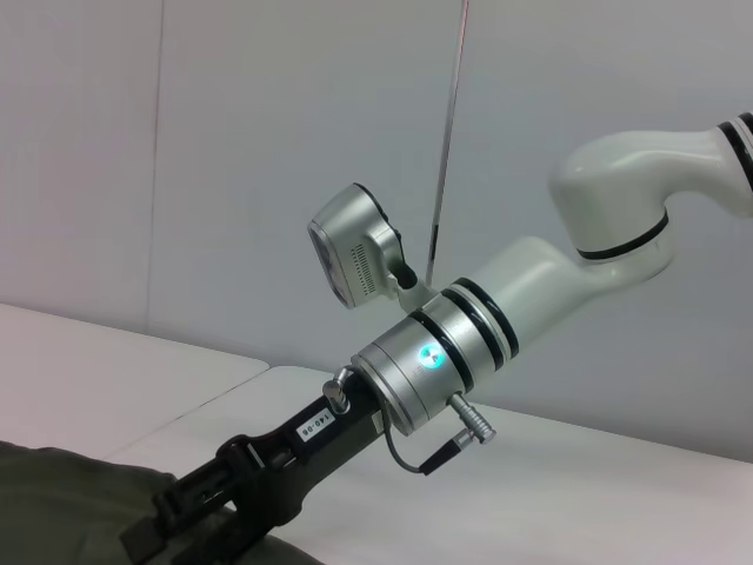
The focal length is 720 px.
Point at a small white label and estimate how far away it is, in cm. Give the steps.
Pixel: (308, 427)
Opposite edges: (300, 436), (330, 413)
Size in the image = √((330 − 300)² + (436 − 413)²) = 38 px
Real size ≈ 2.3 cm
Depth = focal length × real size / size in the image = 720 × 2.3 / 38 = 43.6 cm
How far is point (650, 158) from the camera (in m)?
0.459
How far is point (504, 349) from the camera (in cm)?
46.4
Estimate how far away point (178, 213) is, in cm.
91.9
